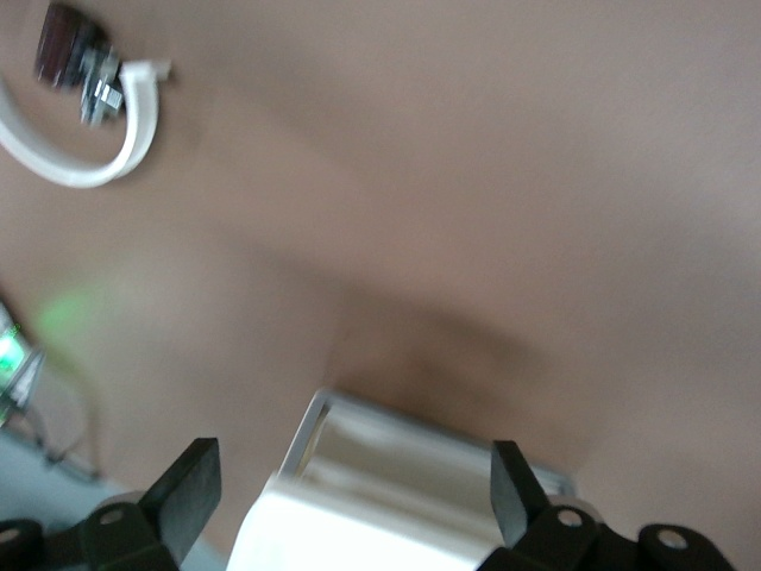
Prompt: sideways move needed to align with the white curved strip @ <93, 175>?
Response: Left 241 mm.

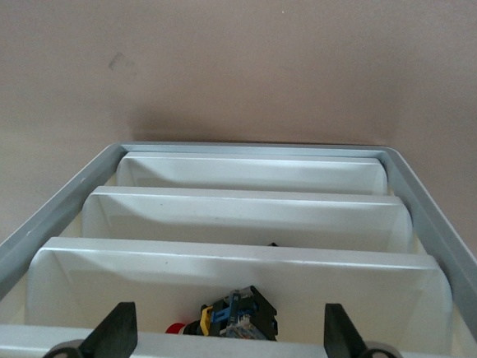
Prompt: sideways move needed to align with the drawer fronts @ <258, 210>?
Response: Right 16 mm.

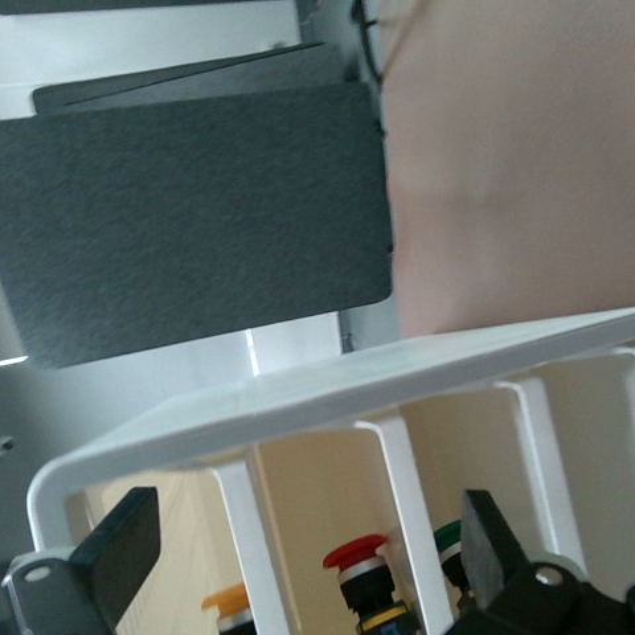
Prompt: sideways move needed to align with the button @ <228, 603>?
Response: Left 48 mm.

